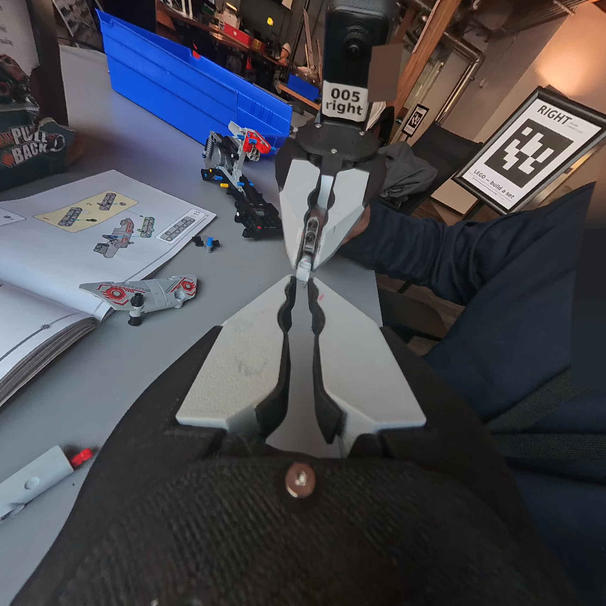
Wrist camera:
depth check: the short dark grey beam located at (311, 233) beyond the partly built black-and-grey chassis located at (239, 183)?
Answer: No
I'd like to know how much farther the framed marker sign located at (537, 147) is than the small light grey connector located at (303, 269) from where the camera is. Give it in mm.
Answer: 619
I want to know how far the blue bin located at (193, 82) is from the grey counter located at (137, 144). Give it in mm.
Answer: 143
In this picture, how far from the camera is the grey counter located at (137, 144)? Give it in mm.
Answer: 370
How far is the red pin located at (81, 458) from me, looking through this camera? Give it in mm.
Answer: 119
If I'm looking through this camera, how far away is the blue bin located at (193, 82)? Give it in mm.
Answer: 406
